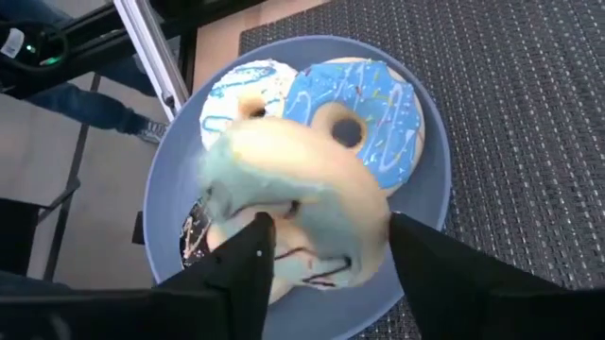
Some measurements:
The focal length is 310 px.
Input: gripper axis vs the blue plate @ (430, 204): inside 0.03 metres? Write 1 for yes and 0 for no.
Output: 0
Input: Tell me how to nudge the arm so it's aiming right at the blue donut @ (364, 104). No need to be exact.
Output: Right: 0.02 metres, up: 0.03 metres.
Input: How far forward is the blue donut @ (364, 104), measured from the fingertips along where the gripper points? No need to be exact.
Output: About 0.06 metres.
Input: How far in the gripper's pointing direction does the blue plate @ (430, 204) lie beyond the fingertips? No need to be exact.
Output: About 0.04 metres.
